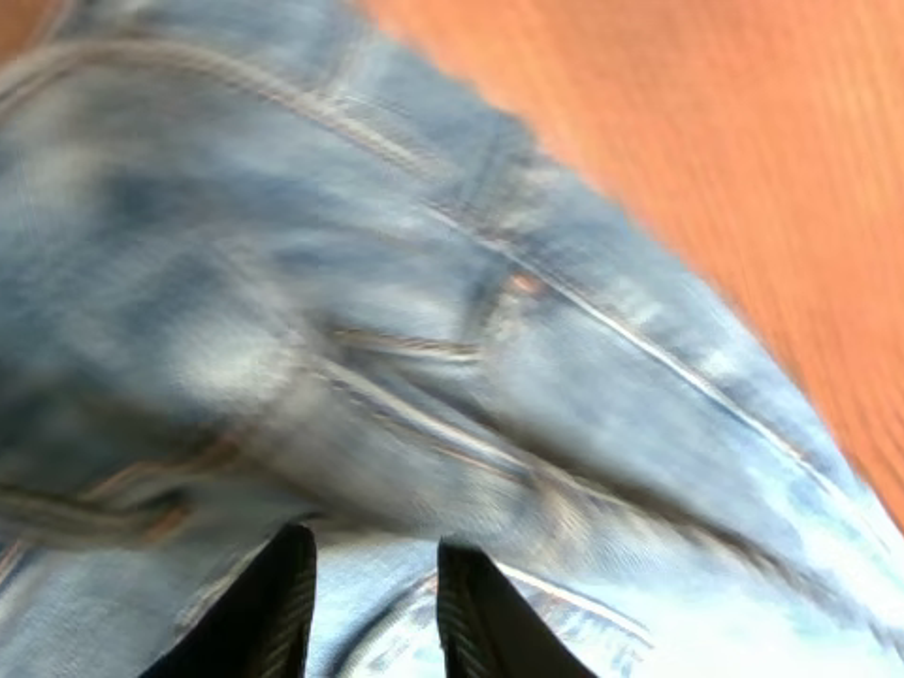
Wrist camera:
How far away does the jeans @ x=225, y=298 sit from the point where this was shot? Answer in mm.
Answer: Roughly 136 millimeters.
What is the lateral distance, with direction, from the gripper tips to the jeans @ x=225, y=298? Answer in mm.
Answer: Left: 34 millimeters.
Report the jeans @ x=225, y=298's offset above or below the gripper's aim line in the gripper's own frame. Answer in mm.
Answer: Up: 21 millimeters.
